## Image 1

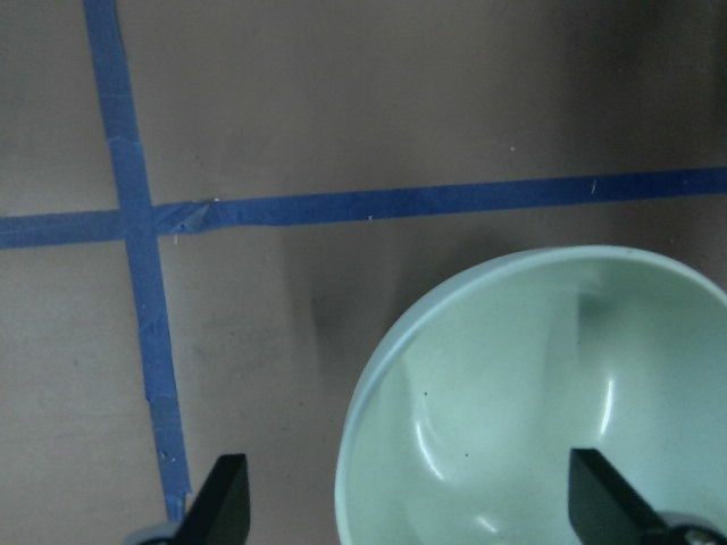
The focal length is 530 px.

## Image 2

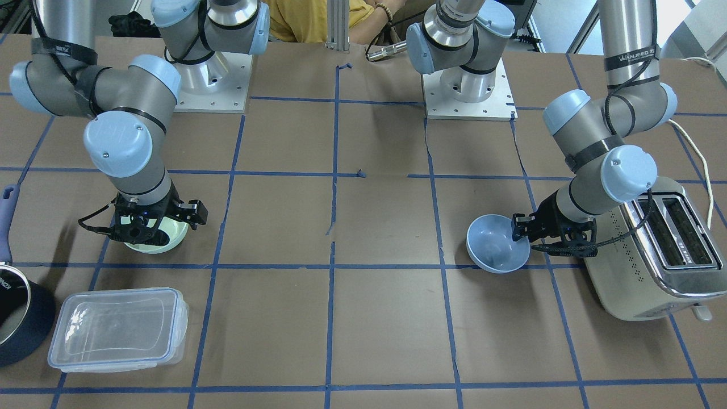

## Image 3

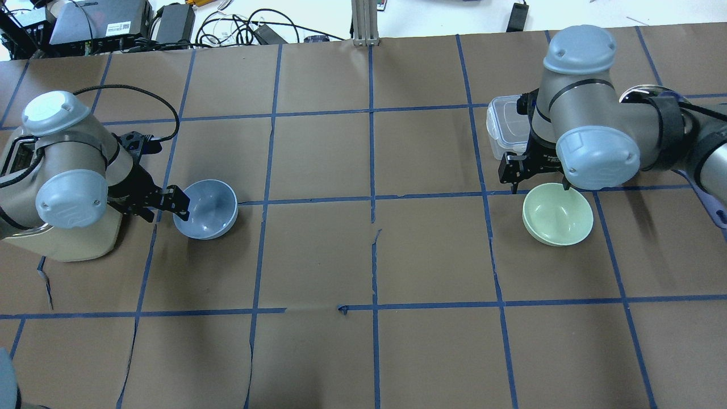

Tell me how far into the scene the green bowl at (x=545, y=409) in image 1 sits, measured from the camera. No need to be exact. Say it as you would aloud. two hundred five millimetres
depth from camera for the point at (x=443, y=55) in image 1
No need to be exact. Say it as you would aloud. one hundred seventy-four millimetres
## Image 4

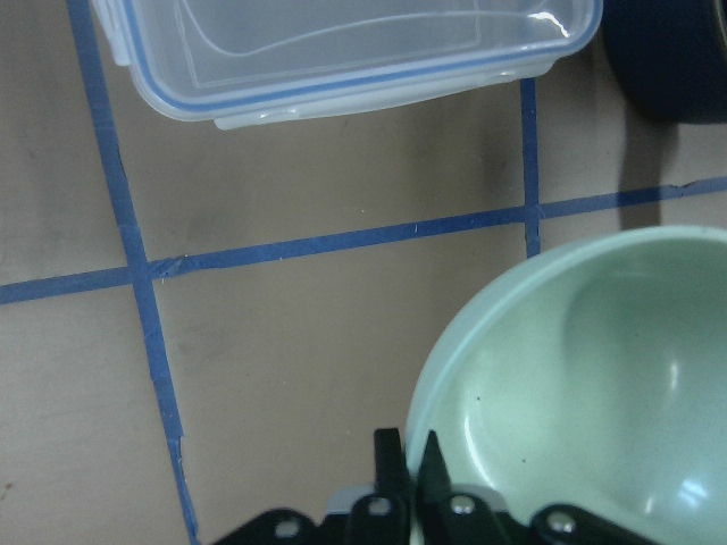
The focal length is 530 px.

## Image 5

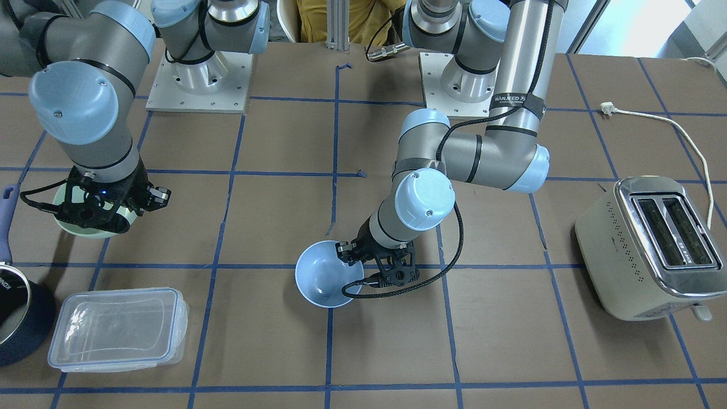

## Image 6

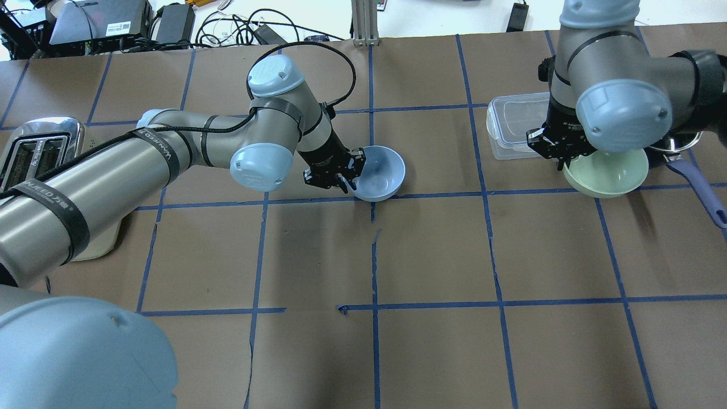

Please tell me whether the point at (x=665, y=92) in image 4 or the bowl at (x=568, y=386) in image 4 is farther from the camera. the point at (x=665, y=92) in image 4
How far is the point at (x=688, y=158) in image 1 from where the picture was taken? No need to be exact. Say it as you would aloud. one hundred ninety-six millimetres
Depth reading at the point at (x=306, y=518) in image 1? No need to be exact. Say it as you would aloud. two hundred seven millimetres
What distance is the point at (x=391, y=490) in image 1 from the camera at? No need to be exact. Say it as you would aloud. one hundred eighty-three millimetres
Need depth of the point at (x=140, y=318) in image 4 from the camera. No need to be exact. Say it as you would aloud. two hundred ninety-four millimetres
